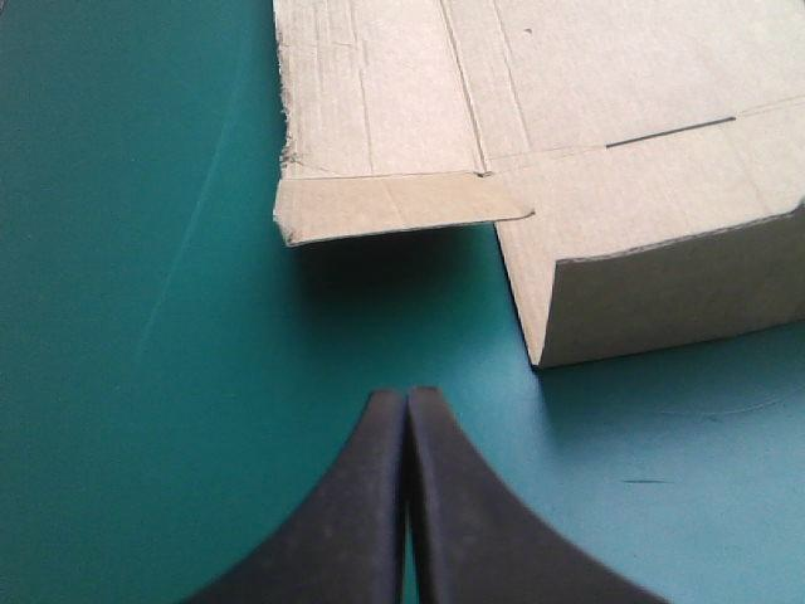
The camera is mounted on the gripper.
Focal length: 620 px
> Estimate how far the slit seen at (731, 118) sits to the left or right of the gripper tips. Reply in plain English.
Roughly 6.1 inches right.
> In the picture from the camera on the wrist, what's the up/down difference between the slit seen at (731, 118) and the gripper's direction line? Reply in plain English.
Nudge it 1.4 inches up.
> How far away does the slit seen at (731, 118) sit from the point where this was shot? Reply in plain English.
Close to 11.5 inches.
